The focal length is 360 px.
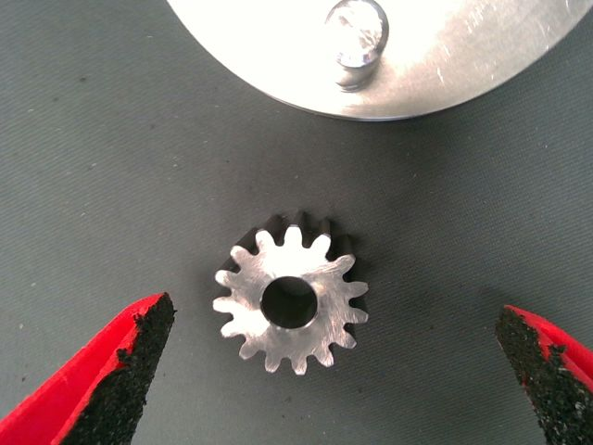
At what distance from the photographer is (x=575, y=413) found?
0.224ft

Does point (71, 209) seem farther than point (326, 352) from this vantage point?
Yes

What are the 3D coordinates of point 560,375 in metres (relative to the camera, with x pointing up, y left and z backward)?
(-0.031, -0.053, -0.073)

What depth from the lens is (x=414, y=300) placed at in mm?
118

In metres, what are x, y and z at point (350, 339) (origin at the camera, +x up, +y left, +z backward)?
(-0.030, -0.013, -0.096)

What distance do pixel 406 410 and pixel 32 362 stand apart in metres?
0.137

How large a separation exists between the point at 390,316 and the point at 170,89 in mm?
100

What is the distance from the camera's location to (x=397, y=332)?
0.394 feet

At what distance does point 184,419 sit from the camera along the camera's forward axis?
0.432ft

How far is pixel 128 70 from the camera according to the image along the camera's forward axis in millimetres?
109

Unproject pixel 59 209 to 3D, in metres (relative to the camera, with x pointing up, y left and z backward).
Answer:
(0.006, 0.081, -0.119)

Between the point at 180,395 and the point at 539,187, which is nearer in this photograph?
the point at 539,187

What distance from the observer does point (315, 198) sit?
0.113 metres

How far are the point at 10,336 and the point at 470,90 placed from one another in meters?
0.175

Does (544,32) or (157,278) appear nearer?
(544,32)

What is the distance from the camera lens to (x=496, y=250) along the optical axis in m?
0.113

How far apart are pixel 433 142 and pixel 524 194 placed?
33 mm

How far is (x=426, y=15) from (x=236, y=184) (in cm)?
7.2

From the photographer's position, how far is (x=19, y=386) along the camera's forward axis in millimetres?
134

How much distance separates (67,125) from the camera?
0.114 metres

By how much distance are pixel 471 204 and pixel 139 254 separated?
10.8cm
